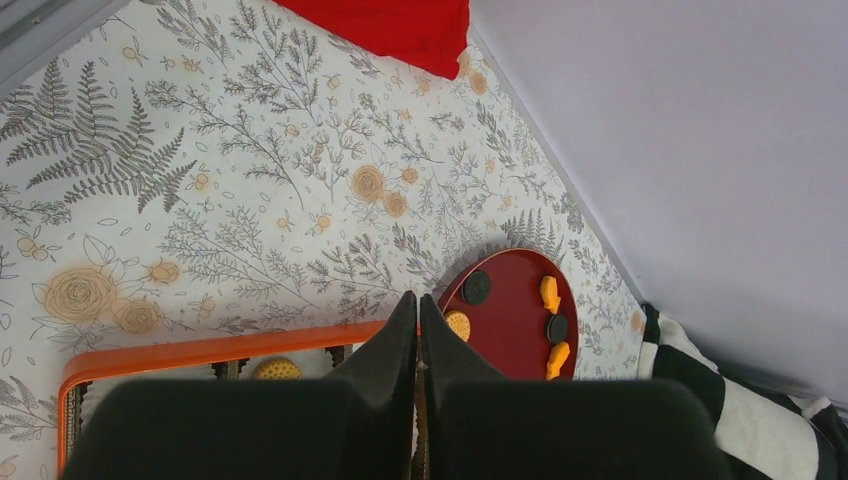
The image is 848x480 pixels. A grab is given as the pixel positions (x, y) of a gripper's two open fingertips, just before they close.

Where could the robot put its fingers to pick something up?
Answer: [[455, 264], [482, 306]]

